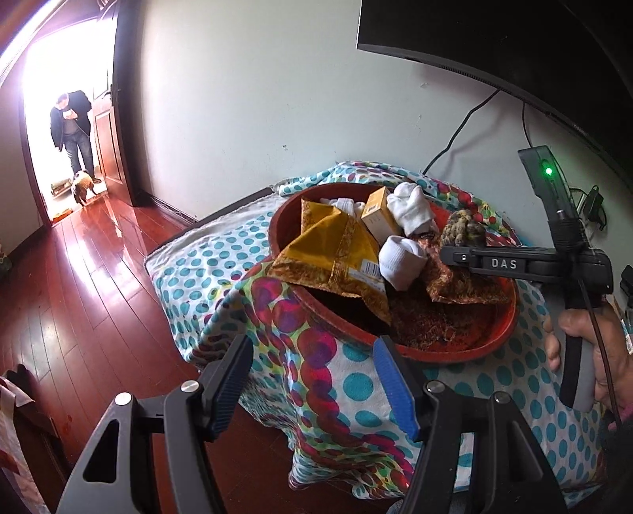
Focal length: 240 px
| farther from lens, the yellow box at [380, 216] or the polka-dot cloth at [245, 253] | The polka-dot cloth |
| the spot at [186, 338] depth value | 0.407 metres |
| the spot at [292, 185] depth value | 0.665 metres |
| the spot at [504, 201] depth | 0.418 metres |
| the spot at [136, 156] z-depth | 1.334 metres |
